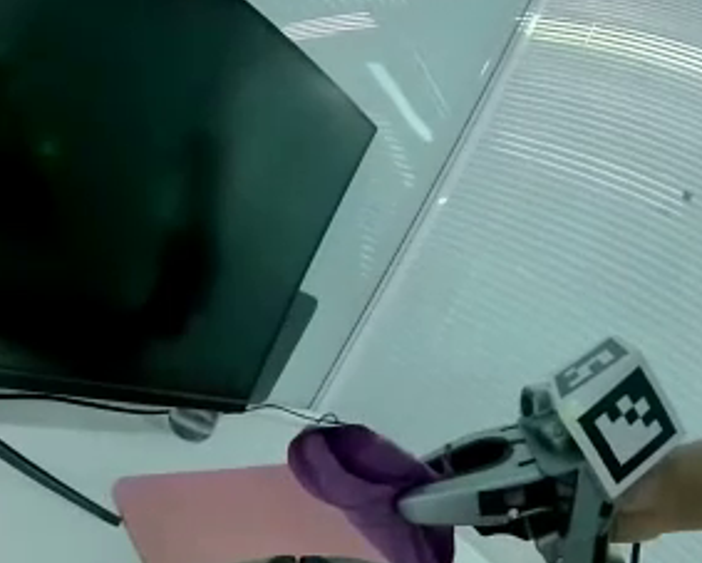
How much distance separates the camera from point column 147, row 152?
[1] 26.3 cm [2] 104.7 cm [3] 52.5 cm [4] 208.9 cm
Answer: 1
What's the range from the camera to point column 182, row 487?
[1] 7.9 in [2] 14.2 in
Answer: 2
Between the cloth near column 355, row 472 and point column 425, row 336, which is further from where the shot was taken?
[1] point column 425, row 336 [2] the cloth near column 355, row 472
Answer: 1
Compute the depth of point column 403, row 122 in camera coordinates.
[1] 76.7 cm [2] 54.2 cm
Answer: 1
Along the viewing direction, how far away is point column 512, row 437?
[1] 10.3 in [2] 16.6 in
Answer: 1
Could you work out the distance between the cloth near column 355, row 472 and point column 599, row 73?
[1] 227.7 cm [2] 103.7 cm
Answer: 2
